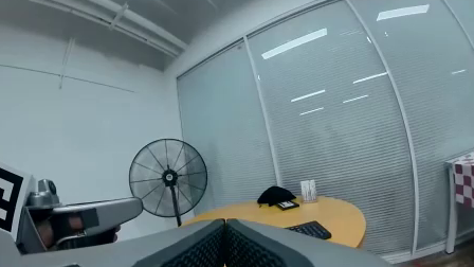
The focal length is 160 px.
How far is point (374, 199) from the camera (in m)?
0.920
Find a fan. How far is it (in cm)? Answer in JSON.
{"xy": [166, 167], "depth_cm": 149.7}
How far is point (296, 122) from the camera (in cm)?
126.9
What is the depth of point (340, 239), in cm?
42.8
